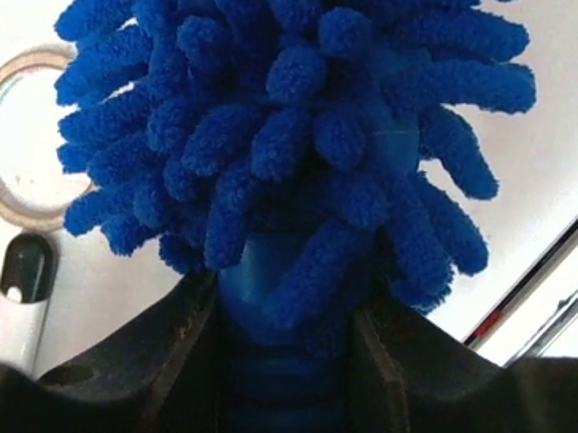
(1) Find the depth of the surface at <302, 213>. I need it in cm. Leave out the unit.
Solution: 10.7
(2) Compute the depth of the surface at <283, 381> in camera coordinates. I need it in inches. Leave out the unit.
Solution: 4.3
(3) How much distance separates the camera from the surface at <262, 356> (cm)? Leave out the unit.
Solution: 10.8
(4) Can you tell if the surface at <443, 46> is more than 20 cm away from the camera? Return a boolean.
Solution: False
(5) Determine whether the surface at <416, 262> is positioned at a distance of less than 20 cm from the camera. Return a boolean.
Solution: True
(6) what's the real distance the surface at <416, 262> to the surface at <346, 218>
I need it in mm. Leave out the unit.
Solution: 15
